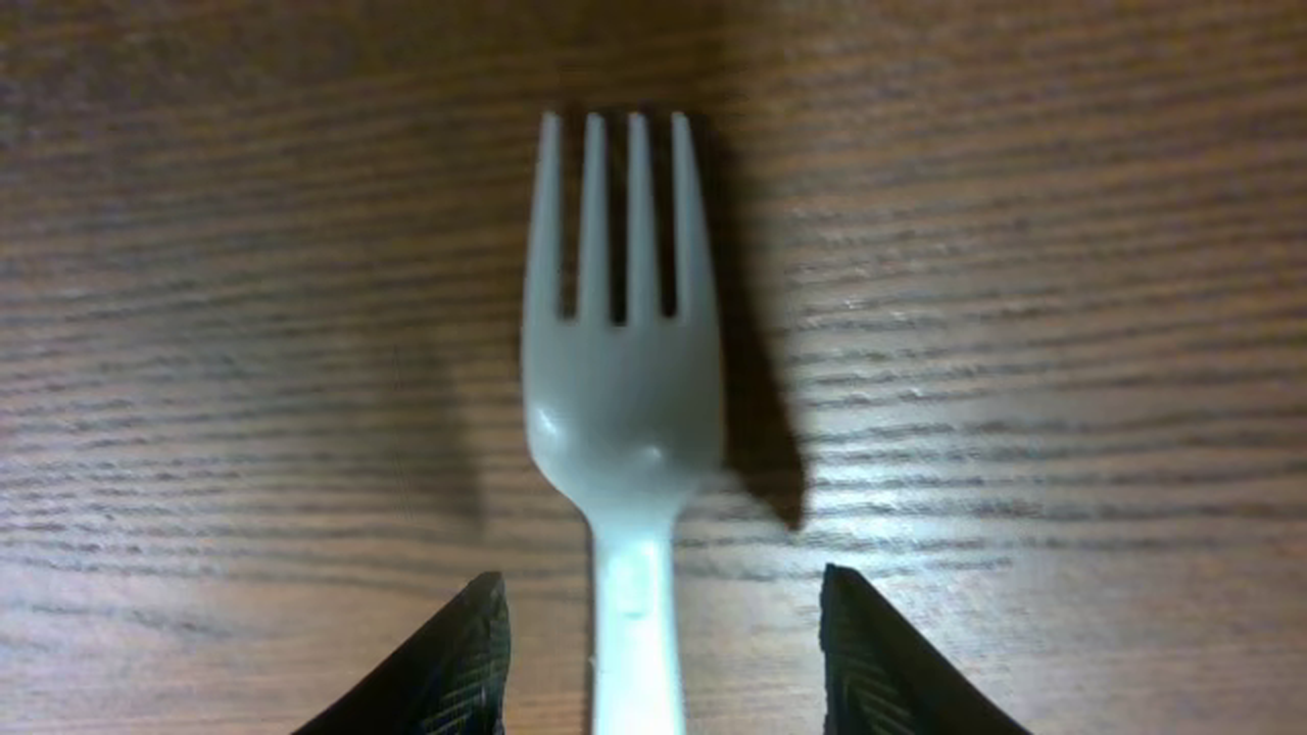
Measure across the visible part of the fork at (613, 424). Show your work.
Actual size ≈ 2.8 cm
Edge pixels: (527, 428), (724, 419)
Apparent size = sqrt((724 - 527)^2 + (428 - 419)^2) = 197 px
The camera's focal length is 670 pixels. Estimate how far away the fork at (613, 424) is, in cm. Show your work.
Distance = focal length * actual size / apparent size = 670 * 2.8 / 197 = 9.5 cm
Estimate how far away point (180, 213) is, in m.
0.09
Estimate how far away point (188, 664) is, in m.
0.12
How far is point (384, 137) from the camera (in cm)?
8.3
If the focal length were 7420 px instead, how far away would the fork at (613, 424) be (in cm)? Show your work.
Distance = focal length * actual size / apparent size = 7420 * 2.8 / 197 = 105.5 cm
